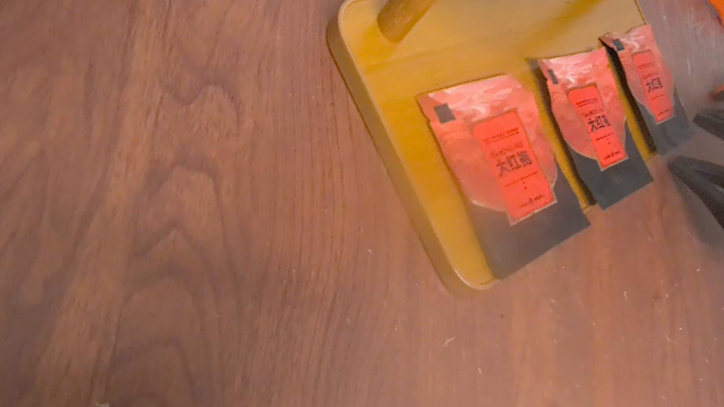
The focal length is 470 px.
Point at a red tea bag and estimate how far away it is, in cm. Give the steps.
Position in the image: (584, 99)
Edges: (569, 55), (620, 198)
Size in the image = sqrt((620 - 569)**2 + (198 - 55)**2) = 152 px
Physical size ~ 9.0 cm
Depth = focal length * physical size / size in the image = 470 * 9.0 / 152 = 27.8 cm
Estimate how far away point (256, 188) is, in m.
0.180
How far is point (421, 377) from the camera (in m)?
0.202
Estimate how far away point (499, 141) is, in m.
0.238
